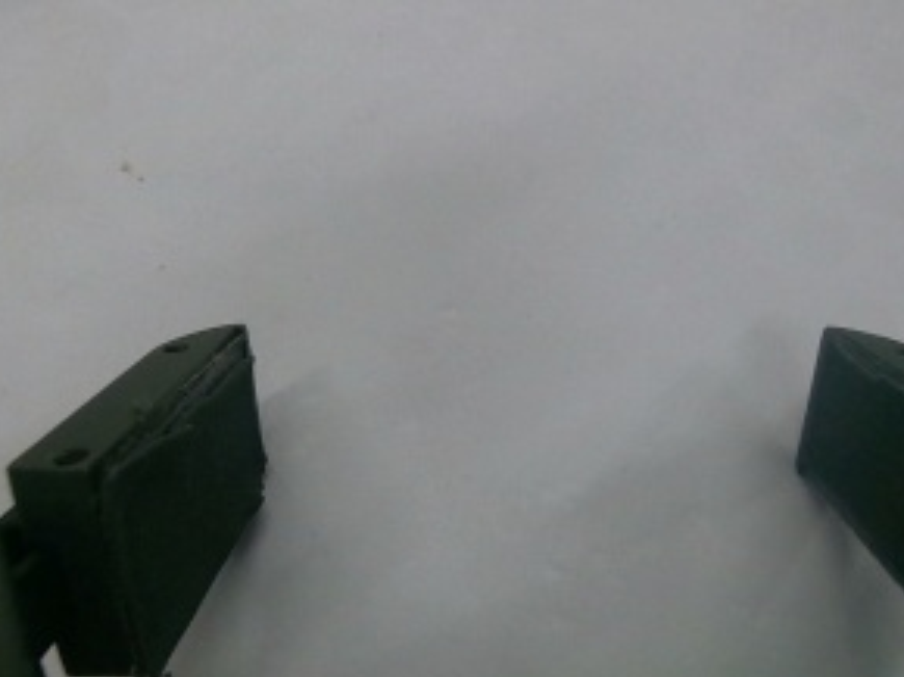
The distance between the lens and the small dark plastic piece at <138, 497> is 7.0 cm.
